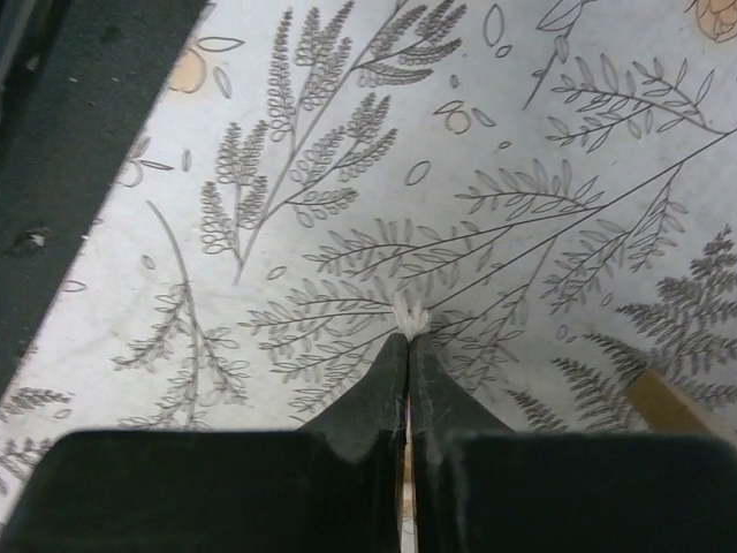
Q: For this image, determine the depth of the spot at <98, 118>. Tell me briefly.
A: I'd estimate 12.5 cm.
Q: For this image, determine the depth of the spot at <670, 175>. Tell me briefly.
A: I'd estimate 13.3 cm.
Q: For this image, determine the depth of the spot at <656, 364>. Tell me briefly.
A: I'd estimate 15.7 cm.
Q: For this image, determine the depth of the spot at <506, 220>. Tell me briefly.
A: I'd estimate 13.7 cm.
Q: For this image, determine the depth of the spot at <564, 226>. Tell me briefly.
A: I'd estimate 13.8 cm.
